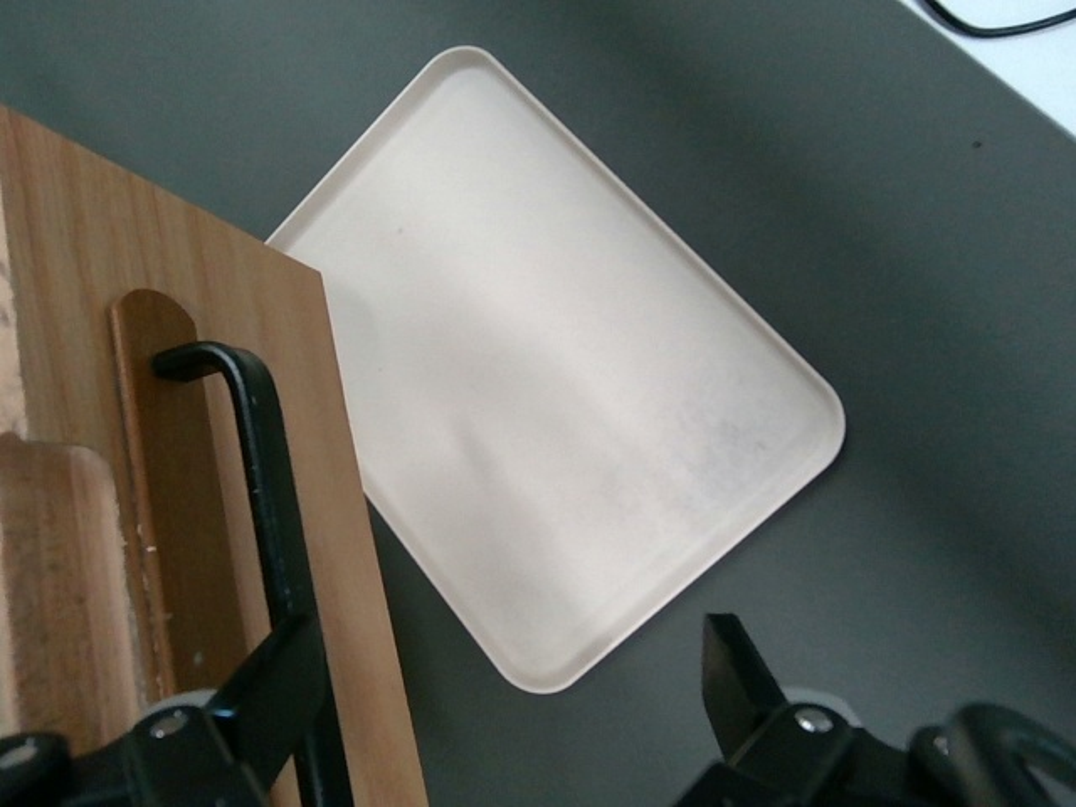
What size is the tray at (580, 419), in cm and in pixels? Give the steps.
True span ≈ 38.2 cm
Edge pixels: (319, 184), (704, 569)
Span in pixels = √((704 - 319)² + (569 - 184)²) = 544 px
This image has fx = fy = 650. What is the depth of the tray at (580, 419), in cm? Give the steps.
Distance = focal length · true span / span in pixels = 650 · 38.2 / 544 = 45.6 cm
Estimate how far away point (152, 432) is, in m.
0.180
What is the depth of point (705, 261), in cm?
40.5
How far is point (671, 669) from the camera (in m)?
0.395
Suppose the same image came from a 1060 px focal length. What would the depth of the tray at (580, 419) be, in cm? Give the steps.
Distance = focal length · true span / span in pixels = 1060 · 38.2 / 544 = 74.4 cm
